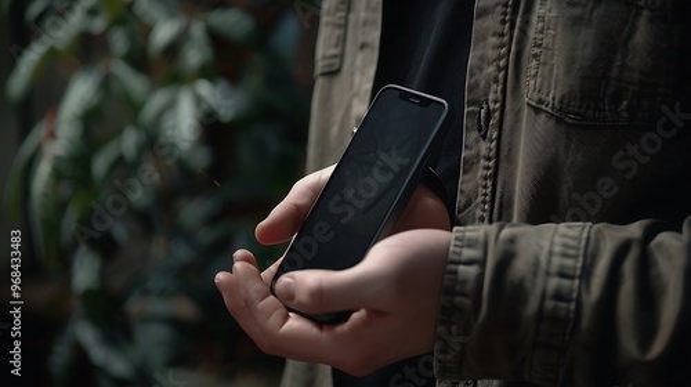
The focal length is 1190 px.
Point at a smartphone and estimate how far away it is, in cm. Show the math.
Pixel: (366, 184)
Edges: (295, 311), (424, 96)
Apparent size = √((424 - 295)² + (311 - 96)²) = 251 px
Real size ≈ 14.0 cm
Distance = focal length × real size / apparent size = 1190 × 14.0 / 251 = 66.4 cm
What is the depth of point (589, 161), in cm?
63.6
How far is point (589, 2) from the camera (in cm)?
63.4
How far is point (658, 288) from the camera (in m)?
0.57
